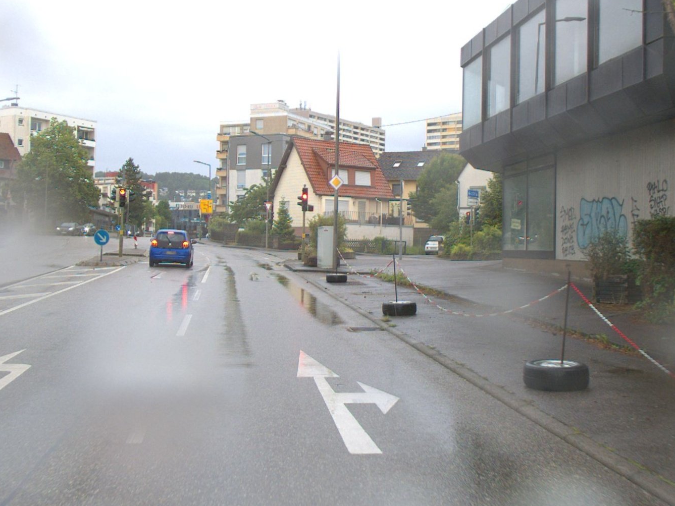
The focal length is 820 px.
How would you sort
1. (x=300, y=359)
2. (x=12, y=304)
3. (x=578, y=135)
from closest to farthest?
(x=300, y=359) → (x=12, y=304) → (x=578, y=135)

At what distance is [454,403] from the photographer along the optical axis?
723 centimetres

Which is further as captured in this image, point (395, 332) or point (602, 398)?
point (395, 332)

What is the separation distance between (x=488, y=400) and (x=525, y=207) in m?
18.9

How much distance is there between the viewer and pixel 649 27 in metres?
15.5

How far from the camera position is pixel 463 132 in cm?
2747

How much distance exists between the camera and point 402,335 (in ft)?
38.8

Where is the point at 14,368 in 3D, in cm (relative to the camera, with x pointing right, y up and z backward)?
(-342, -116, -867)

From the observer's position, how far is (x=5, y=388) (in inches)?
295

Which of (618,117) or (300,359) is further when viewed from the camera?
(618,117)

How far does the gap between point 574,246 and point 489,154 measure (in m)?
5.24

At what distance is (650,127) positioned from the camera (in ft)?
59.6

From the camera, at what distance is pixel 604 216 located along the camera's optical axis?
2020 cm

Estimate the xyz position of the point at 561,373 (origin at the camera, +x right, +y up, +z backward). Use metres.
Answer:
(2.07, -1.06, -7.55)

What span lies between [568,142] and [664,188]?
16.0 feet

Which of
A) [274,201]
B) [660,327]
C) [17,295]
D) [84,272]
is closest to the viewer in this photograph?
[660,327]

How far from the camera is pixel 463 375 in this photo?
8.69 meters

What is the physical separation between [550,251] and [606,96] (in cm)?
730

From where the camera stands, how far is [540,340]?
11153mm

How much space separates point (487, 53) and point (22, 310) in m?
16.5

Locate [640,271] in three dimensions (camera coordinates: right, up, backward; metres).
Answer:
(5.01, -0.29, -13.51)

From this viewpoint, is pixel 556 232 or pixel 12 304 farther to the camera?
pixel 556 232

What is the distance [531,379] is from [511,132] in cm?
1586
